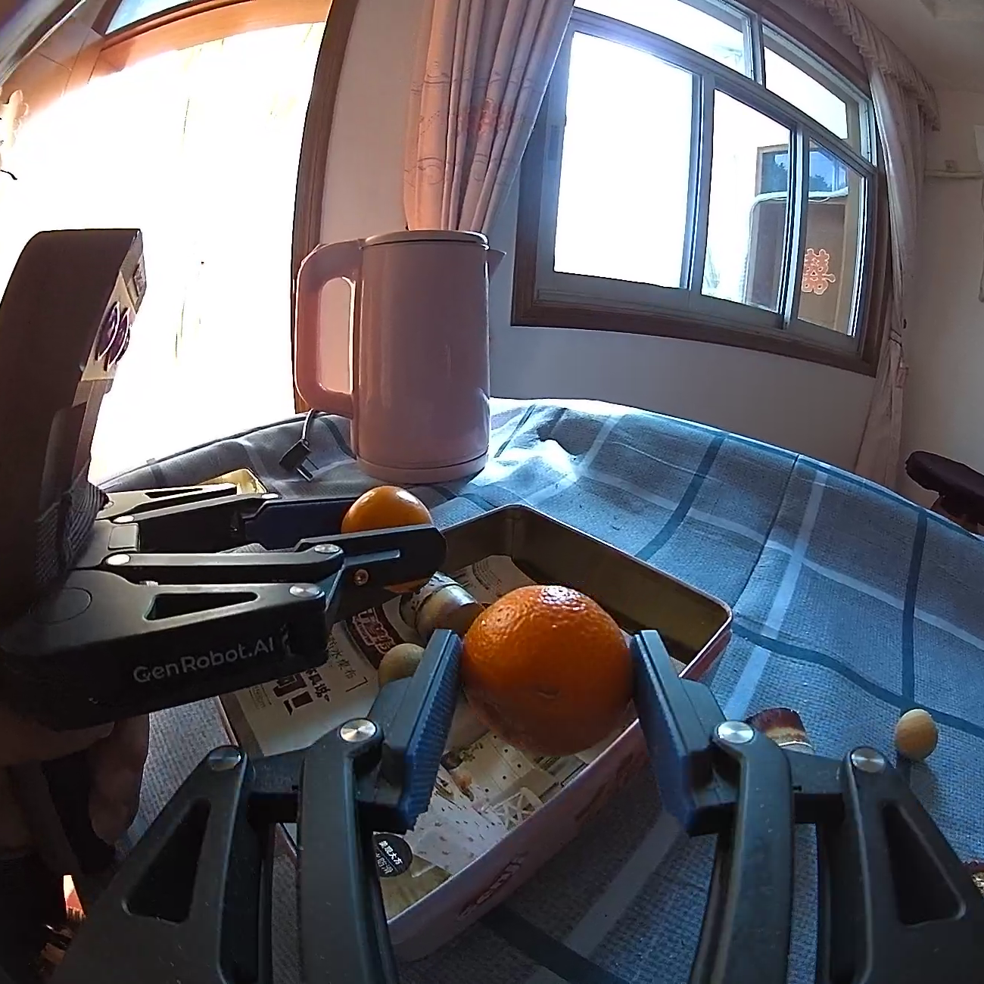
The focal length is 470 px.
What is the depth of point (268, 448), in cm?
41.8
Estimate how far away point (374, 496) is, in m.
0.163
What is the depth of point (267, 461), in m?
0.406
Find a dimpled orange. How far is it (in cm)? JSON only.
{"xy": [546, 671], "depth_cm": 10.0}
